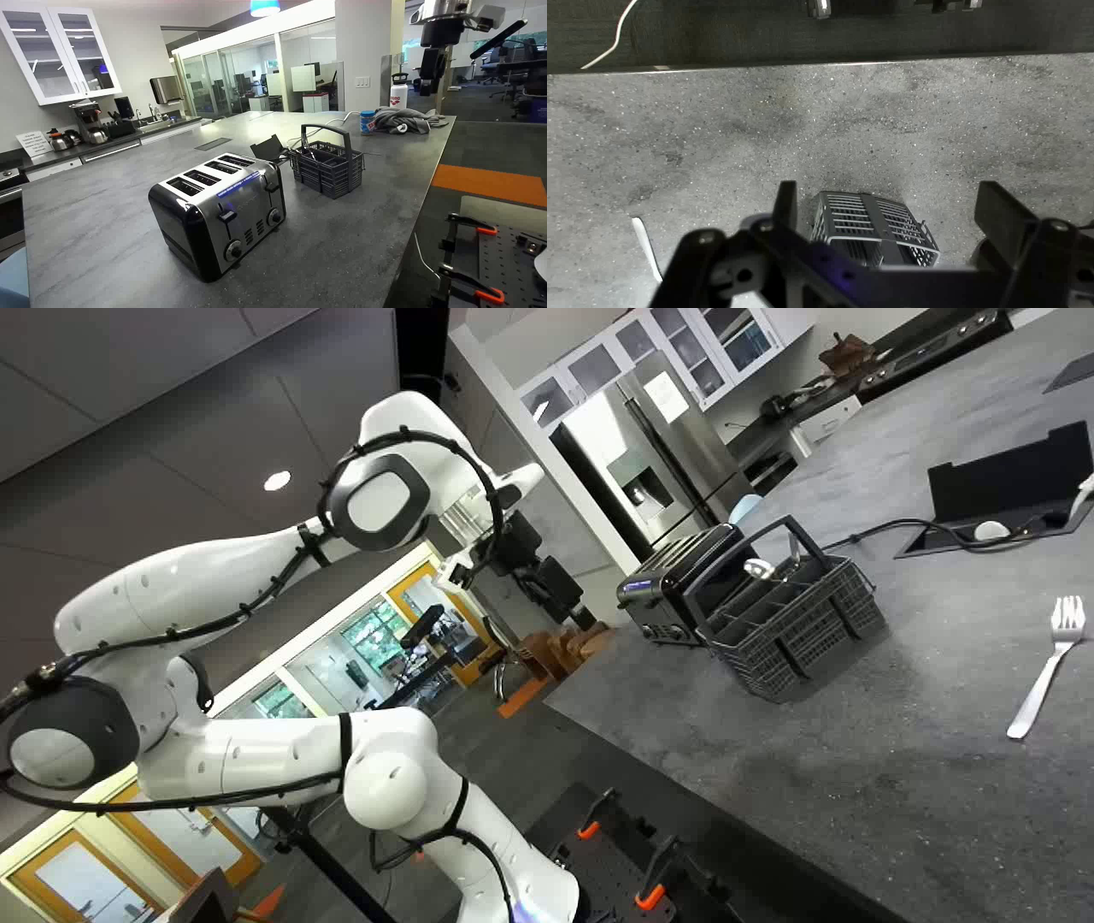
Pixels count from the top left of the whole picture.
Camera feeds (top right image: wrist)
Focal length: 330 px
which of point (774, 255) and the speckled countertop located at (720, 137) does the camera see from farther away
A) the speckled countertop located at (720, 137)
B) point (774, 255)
A)
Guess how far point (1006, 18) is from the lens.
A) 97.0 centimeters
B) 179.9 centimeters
A)
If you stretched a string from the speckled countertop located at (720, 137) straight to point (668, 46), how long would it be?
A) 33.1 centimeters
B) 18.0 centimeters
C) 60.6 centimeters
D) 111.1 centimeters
C)
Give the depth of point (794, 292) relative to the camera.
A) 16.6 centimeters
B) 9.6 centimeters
B)
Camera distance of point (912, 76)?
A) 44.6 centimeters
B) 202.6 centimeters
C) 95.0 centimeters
A)
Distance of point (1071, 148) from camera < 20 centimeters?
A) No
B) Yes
A)
